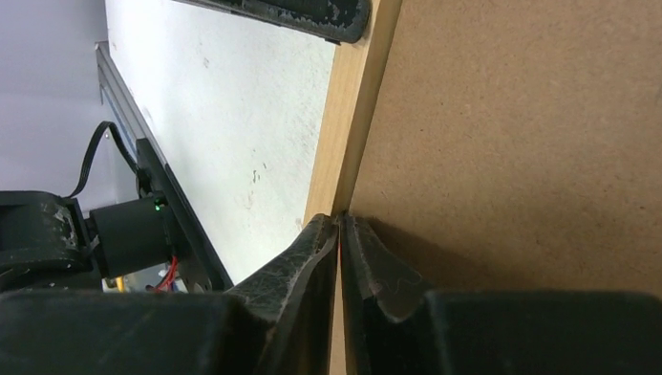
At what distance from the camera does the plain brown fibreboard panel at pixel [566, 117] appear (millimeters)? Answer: 89 millimeters.
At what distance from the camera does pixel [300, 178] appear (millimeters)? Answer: 196 millimeters.
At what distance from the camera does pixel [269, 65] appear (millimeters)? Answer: 195 millimeters.
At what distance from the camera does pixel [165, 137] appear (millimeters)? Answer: 374 millimeters.
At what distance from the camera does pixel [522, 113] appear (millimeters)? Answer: 97 millimeters.
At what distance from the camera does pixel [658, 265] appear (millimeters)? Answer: 81 millimeters.
